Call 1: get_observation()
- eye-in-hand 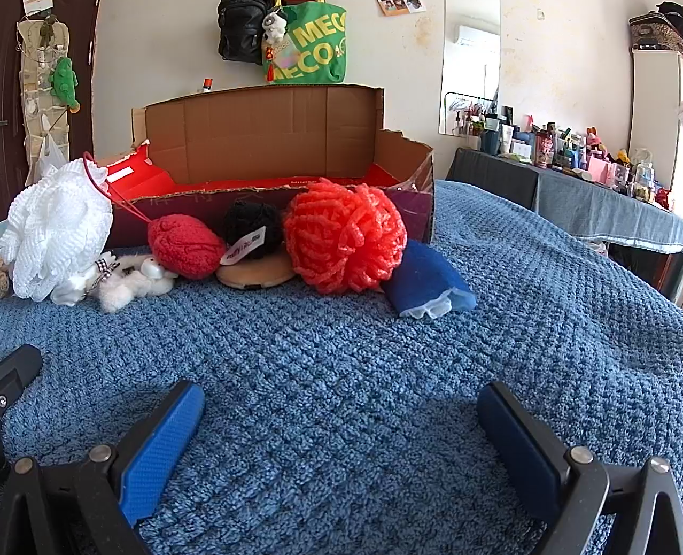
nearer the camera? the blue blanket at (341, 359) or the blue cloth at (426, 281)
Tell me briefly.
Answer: That would be the blue blanket.
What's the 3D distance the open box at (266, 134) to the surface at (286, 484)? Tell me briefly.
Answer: 44.7 cm
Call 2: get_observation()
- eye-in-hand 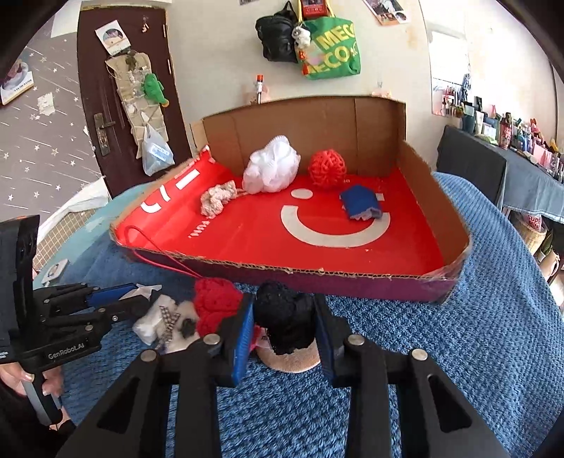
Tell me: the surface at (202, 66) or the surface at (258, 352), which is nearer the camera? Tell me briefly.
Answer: The surface at (258, 352), I think.
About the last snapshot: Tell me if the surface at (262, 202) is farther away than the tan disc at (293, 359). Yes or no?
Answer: yes
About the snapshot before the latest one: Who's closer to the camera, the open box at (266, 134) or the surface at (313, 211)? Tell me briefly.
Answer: That would be the surface at (313, 211).
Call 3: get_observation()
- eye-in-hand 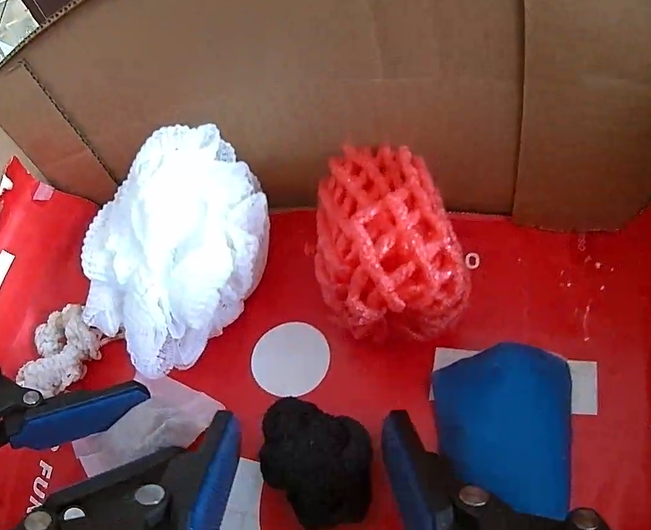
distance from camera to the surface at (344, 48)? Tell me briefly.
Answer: About 12.0 cm.
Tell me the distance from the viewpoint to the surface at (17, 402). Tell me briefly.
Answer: I'd estimate 10.6 cm.
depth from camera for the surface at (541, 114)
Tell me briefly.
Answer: 11.6 cm or so.
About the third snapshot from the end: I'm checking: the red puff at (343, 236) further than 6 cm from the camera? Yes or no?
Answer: yes
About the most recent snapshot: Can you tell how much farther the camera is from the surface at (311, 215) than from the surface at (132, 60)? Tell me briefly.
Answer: 5.5 cm.
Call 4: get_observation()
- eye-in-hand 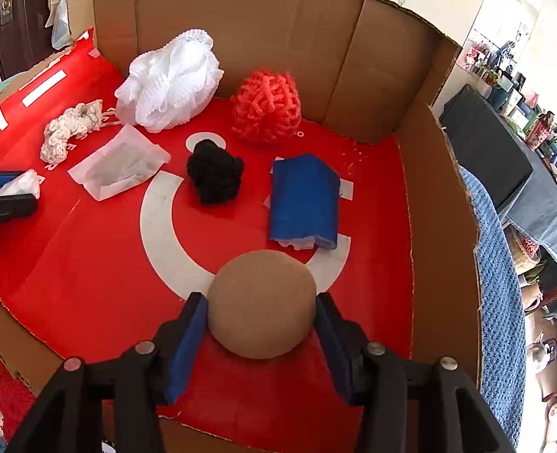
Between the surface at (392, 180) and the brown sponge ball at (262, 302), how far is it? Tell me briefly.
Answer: That's roughly 14.0 cm.
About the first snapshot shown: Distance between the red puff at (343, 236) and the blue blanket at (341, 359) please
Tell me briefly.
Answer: It comes to 5.5 cm.
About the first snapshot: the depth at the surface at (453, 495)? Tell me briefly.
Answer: 7.0 cm, roughly.
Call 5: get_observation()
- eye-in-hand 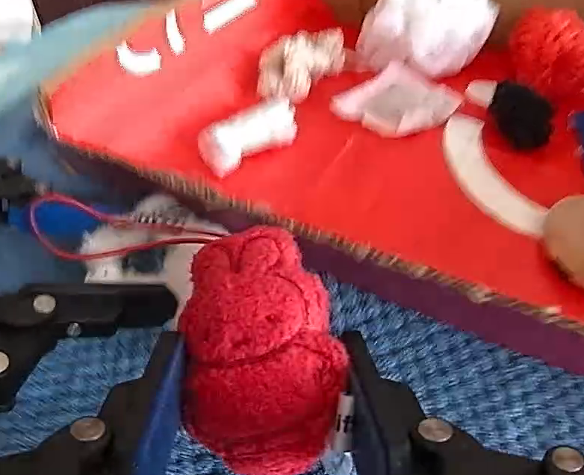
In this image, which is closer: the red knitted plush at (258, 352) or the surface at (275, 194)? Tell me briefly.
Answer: The nearer one is the red knitted plush at (258, 352).
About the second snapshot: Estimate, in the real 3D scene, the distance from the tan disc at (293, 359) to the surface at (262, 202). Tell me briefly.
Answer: I'd say 22.5 cm.
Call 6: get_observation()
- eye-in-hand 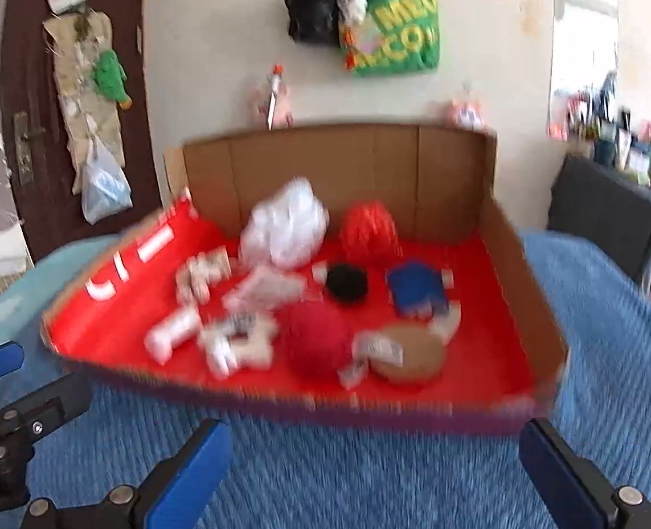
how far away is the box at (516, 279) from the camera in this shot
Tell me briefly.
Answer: 20.9 cm from the camera.
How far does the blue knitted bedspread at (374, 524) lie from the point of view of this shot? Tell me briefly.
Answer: Approximately 13.2 cm.
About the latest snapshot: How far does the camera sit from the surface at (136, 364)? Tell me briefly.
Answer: Somewhere near 24.4 cm.
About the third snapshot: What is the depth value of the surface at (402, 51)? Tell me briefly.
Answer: Close to 11.6 cm.
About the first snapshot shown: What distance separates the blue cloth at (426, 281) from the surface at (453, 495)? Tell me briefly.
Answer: I get 10.5 cm.
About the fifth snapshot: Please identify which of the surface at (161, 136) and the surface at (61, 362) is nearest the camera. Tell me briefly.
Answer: It's the surface at (61, 362).
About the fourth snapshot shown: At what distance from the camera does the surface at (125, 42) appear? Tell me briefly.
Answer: About 19.2 cm.
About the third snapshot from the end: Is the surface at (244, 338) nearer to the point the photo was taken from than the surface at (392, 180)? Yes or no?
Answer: yes
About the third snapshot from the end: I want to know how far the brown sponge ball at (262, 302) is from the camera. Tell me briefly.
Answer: The camera is 11.2 cm from the brown sponge ball at (262, 302).
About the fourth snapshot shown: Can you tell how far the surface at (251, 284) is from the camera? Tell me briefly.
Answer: I'd estimate 11.6 cm.
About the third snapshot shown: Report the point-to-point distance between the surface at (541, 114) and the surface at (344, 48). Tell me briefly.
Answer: Estimated: 7.0 cm.
